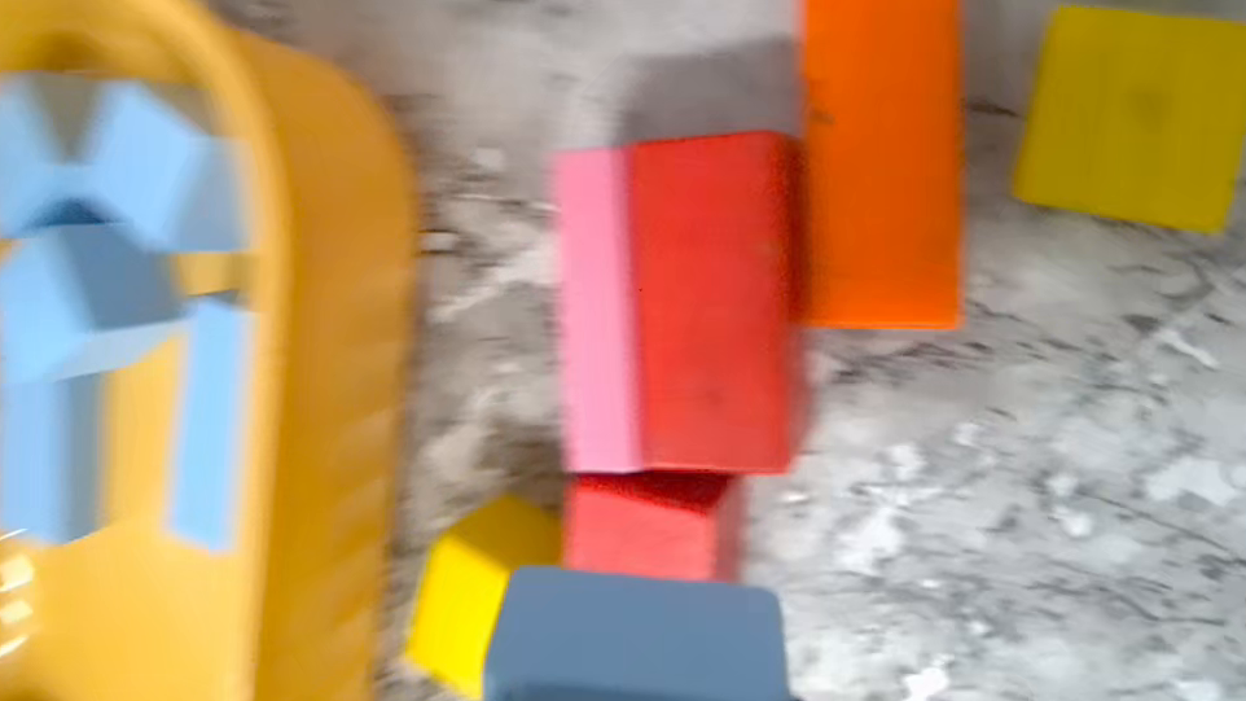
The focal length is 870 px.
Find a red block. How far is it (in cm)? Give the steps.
Location: (711, 189)
Edge pixels: (636, 306), (797, 302)
Size in the image = sqrt((797 - 636)^2 + (306 - 302)^2) = 161 px
Physical size ≈ 3.1 cm
Distance = focal length * physical size / size in the image = 870 * 3.1 / 161 = 16.8 cm
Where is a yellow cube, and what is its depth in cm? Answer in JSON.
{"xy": [1144, 82], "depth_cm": 13.7}
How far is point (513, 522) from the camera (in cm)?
20.0
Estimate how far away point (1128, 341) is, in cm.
16.6
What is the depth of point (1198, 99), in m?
0.135
